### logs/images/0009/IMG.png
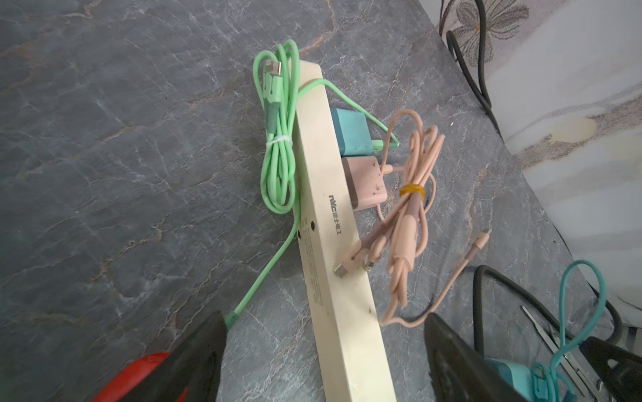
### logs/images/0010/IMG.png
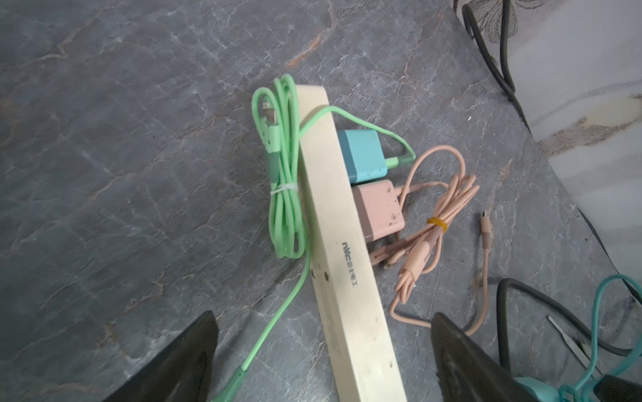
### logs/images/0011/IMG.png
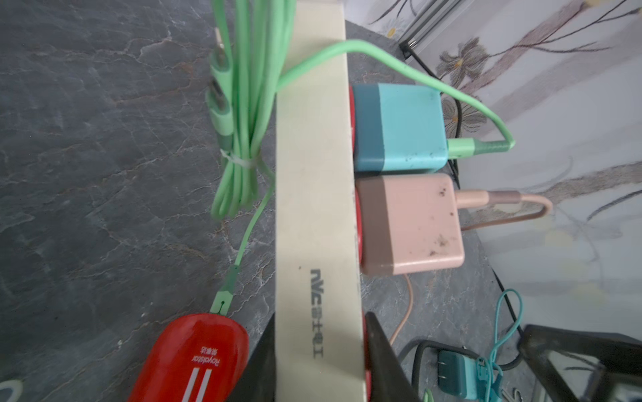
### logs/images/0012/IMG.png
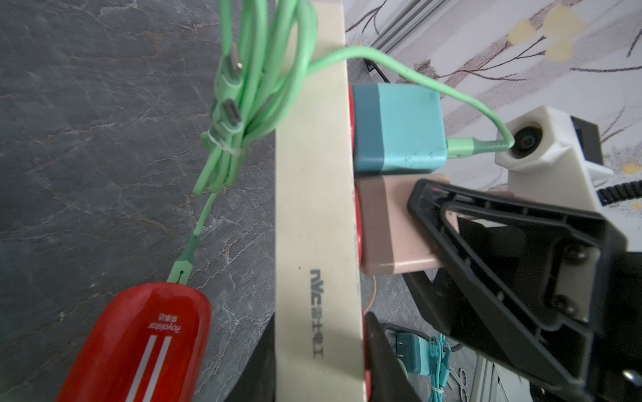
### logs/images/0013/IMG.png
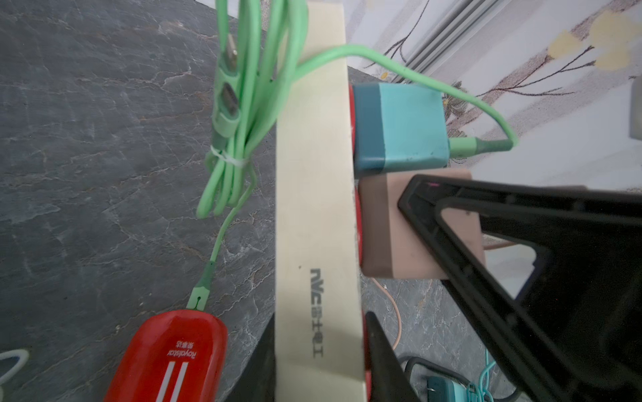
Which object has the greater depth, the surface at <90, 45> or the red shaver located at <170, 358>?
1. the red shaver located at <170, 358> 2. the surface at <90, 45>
2.
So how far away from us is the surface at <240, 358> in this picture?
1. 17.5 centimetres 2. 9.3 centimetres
1.
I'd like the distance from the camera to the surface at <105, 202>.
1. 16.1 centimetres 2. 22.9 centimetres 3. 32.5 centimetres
1.
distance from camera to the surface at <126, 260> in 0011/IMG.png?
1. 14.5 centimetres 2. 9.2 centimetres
1.
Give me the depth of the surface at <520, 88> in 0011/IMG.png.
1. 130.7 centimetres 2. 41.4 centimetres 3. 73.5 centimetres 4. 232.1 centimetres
2.
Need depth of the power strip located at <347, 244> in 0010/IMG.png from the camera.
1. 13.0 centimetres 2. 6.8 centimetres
1.
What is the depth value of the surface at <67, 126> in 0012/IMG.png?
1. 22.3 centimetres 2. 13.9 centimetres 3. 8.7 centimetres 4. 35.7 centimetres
2.
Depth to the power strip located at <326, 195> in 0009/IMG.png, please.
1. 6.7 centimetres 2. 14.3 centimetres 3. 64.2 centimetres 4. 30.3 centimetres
2.
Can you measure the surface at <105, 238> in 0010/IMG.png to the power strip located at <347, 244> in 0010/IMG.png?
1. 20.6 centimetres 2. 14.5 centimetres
2.
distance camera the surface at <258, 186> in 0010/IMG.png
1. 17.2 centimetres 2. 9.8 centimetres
1.
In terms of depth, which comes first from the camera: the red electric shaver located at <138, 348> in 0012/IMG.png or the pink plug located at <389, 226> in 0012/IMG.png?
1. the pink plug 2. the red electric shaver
1.
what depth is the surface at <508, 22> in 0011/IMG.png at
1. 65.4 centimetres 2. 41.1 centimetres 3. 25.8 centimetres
2.
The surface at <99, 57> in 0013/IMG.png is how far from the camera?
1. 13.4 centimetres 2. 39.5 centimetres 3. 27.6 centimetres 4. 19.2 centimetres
4.
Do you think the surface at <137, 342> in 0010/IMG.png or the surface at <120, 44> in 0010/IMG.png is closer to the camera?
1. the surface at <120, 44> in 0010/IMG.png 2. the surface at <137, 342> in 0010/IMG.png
2.
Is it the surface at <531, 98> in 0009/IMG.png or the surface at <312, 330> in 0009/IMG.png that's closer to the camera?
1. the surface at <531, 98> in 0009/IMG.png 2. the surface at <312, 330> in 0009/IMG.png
2.
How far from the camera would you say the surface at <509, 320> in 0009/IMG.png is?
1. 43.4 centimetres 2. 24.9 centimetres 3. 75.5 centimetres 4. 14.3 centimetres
2.
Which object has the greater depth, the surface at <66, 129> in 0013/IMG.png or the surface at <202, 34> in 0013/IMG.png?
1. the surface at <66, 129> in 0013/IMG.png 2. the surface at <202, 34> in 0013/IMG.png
2.
